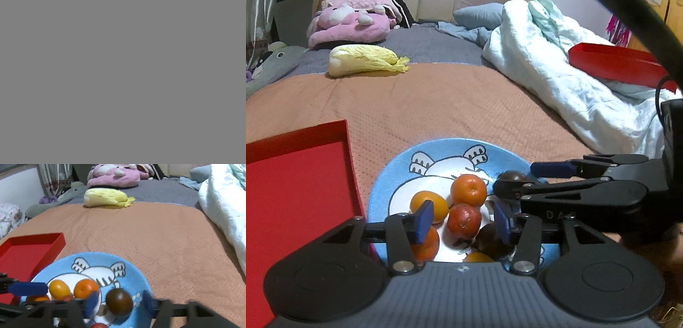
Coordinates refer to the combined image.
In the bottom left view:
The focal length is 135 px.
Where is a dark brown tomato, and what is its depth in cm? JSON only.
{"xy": [119, 302], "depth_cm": 13.7}
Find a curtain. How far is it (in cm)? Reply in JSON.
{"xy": [54, 171], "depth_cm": 117.2}
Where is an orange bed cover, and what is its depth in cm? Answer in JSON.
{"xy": [153, 239], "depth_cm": 29.8}
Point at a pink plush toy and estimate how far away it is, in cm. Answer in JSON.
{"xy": [115, 173], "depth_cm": 69.5}
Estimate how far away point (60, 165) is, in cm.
116.5
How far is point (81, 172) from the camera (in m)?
1.656
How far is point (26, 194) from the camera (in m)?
1.116
